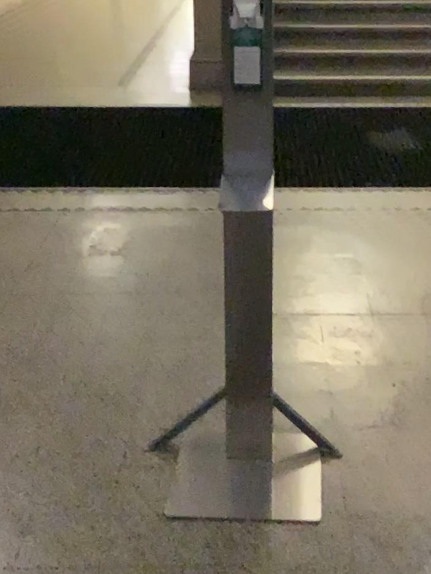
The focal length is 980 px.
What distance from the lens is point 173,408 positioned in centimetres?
310

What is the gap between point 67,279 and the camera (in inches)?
160

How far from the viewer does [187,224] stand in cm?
466

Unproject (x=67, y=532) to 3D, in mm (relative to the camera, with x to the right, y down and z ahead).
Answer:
(-361, 598, 2538)

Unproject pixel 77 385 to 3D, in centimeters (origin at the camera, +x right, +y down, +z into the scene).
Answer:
(-44, 31, 324)

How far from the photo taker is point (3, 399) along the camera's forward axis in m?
3.17

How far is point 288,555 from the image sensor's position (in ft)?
7.97

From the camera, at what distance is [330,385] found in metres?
3.21

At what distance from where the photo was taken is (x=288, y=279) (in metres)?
4.03

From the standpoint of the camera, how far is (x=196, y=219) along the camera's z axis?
15.5 feet

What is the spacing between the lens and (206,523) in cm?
255
